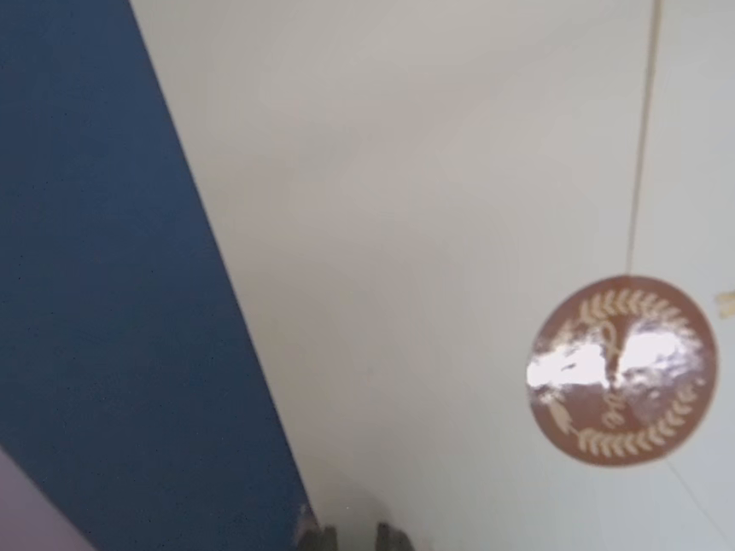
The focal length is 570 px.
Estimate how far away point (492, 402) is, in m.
0.096
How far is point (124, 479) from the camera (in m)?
0.096
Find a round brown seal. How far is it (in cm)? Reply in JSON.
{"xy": [622, 360], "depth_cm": 9.6}
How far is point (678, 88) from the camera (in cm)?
9.0
